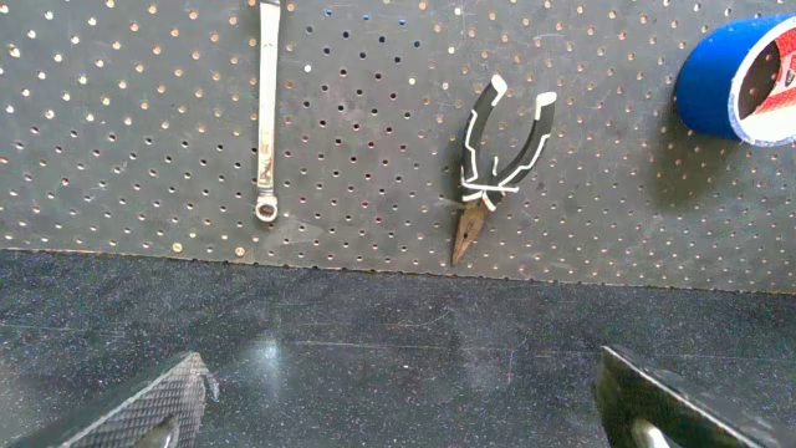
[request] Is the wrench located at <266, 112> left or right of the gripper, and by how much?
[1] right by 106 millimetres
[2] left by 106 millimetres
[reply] 2
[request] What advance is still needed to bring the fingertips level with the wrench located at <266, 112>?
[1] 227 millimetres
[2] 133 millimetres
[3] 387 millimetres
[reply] 1
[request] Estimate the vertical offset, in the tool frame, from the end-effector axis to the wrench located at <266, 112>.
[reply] up by 16 millimetres
